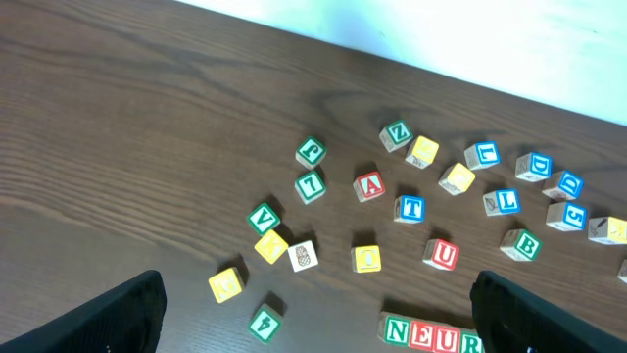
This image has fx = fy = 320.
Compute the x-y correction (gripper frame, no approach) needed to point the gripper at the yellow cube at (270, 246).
5.4 centimeters to the left, 17.1 centimeters down.
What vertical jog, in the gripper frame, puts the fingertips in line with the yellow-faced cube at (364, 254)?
18.3 centimeters down.
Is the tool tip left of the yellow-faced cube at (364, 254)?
Yes.
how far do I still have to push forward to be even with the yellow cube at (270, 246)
23.5 centimeters.
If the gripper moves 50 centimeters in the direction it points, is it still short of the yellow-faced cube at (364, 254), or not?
No.
